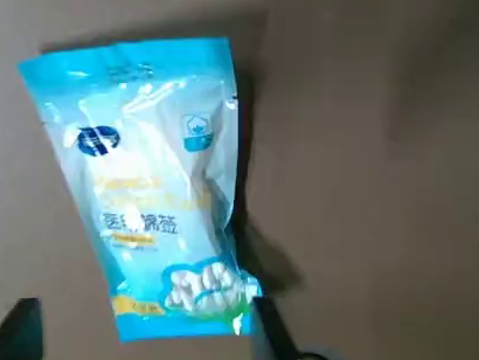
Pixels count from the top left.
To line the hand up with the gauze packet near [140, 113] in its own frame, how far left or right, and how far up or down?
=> left by 0.7 cm / up by 6.5 cm
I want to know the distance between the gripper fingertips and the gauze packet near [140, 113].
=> about 8.9 cm
